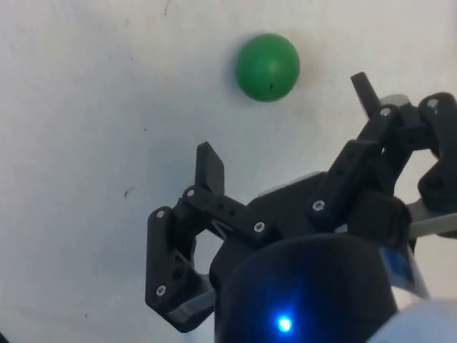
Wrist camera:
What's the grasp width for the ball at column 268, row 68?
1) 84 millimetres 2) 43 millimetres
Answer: 2
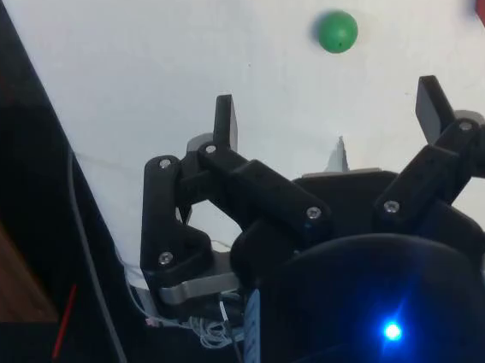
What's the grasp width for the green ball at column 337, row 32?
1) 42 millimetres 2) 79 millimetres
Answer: 1
